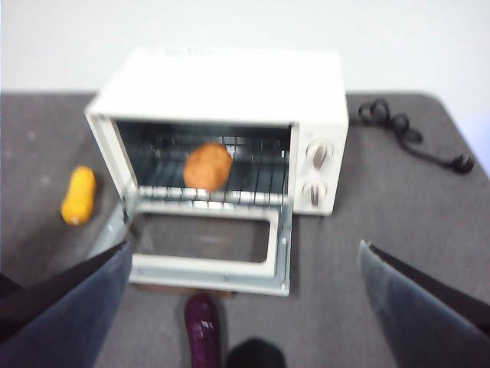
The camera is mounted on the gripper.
forward gap from the fingertips along the gripper's pointing direction to the oven at (x=223, y=85) (m)	0.433
left or right from the fingertips to the oven at (x=223, y=85)	left
Up/down (gripper camera) from the gripper's centerline to the oven at (x=223, y=85)	up
